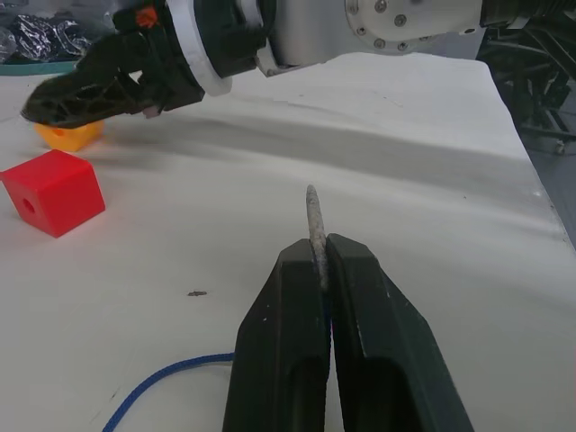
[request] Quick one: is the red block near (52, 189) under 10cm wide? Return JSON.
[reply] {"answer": true}
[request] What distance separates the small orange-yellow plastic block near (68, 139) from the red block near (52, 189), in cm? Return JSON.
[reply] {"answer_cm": 8.6}
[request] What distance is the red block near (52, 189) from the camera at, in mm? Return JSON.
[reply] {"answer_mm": 162}
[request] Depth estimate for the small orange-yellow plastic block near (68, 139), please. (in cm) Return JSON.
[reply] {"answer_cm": 23.1}
